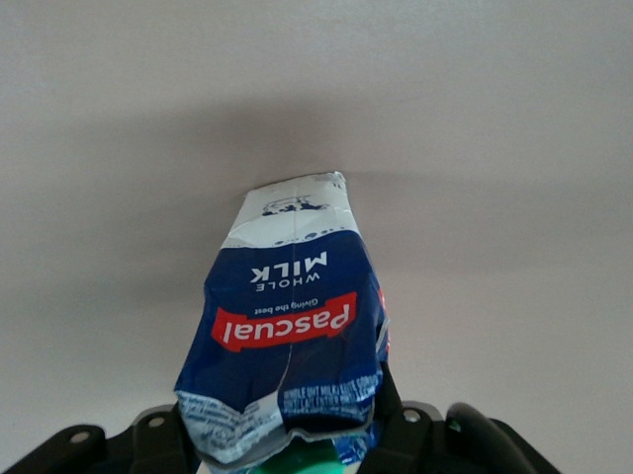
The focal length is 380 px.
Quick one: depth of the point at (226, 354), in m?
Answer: I'd say 0.126 m.
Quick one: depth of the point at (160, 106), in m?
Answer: I'd say 0.265 m.
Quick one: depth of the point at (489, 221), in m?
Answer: I'd say 0.302 m.
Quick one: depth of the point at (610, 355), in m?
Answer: I'd say 0.360 m.
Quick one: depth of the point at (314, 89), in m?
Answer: I'd say 0.261 m.
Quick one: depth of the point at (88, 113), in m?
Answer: I'd say 0.268 m.
